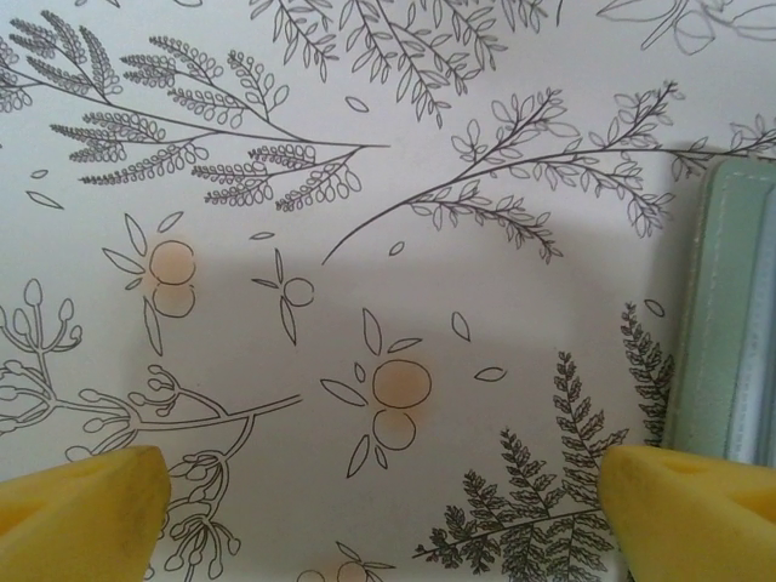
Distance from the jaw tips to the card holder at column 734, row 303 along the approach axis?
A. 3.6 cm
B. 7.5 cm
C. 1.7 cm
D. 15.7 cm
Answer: C
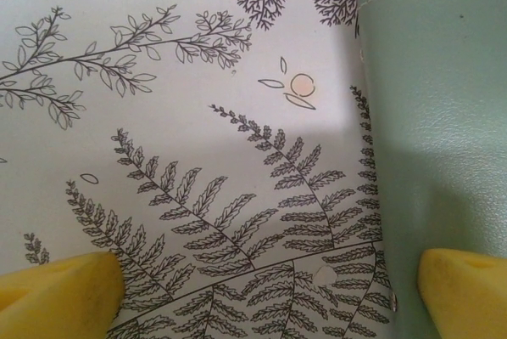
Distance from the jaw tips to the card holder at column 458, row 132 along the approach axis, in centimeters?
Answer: 1.1 cm.
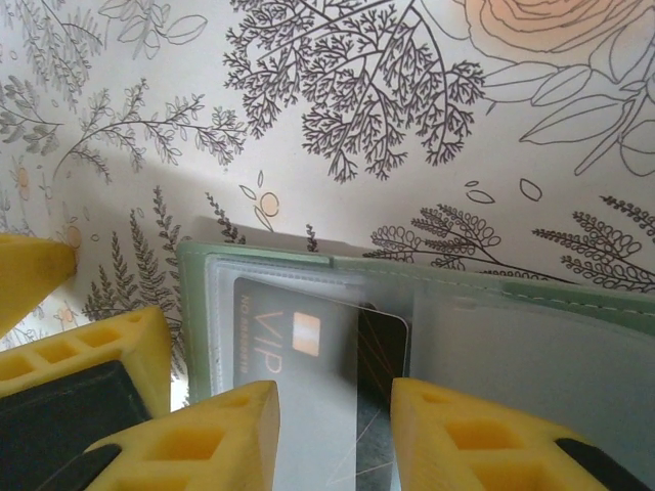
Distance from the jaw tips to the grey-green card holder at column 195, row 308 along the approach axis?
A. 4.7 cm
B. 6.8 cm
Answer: A
